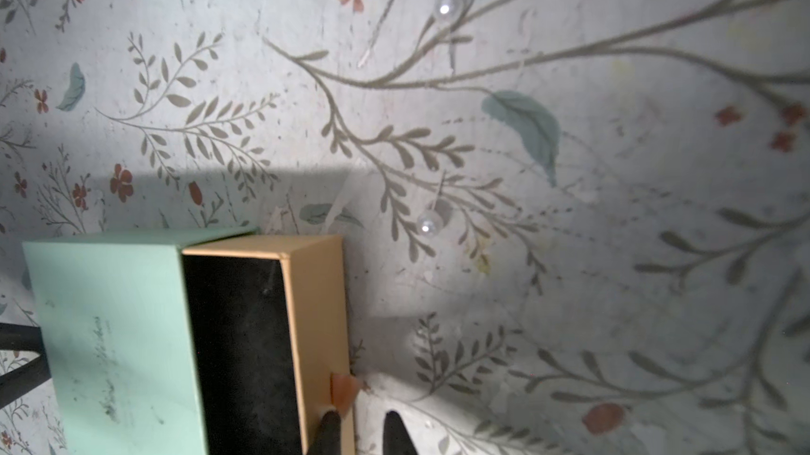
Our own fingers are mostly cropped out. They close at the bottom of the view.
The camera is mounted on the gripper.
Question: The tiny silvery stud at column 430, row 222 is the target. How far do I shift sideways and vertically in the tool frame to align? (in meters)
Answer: Right 0.019 m / up 0.053 m.

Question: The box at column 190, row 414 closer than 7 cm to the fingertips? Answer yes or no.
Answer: Yes.

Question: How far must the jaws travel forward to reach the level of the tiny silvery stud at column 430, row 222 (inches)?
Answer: Approximately 1.0 in.

